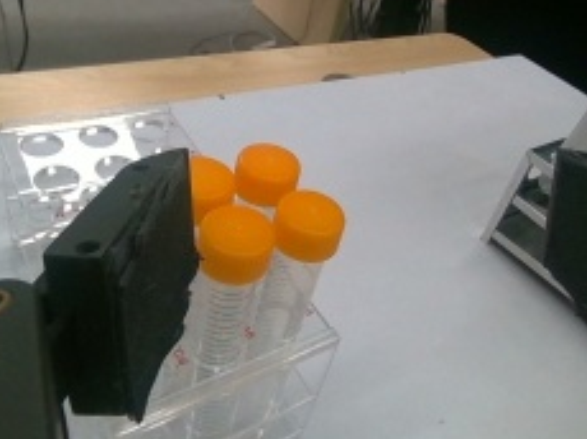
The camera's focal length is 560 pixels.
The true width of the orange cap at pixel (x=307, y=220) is 2.0 centimetres.
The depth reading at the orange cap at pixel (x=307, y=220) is 16.0 centimetres.
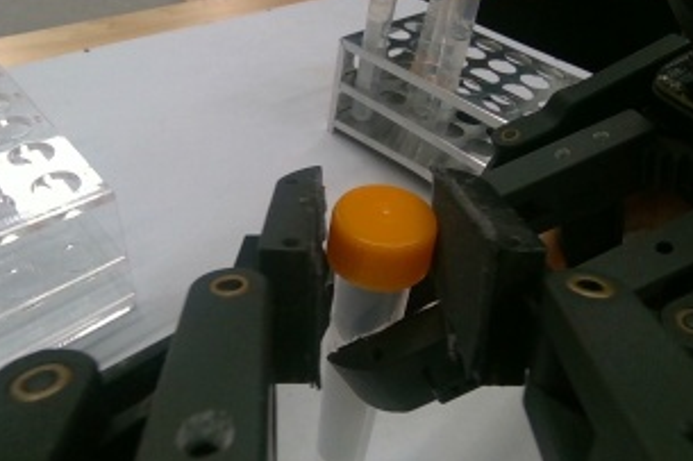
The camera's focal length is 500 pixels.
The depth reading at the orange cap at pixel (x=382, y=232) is 9.0 centimetres.
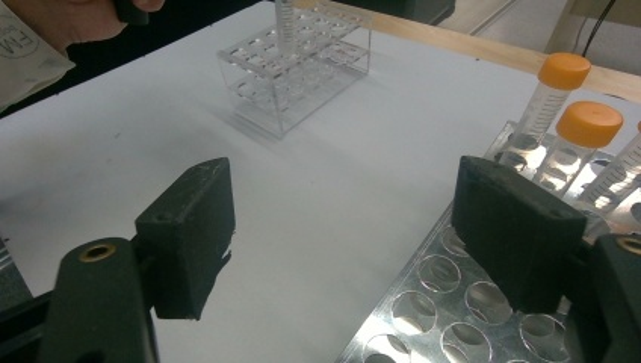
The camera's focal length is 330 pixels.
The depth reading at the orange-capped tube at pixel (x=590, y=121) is 13.5 centimetres.
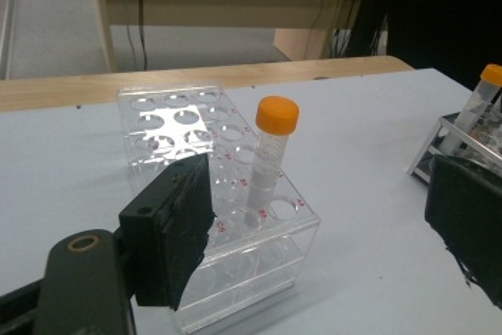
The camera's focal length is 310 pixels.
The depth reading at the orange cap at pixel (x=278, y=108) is 15.3 centimetres.
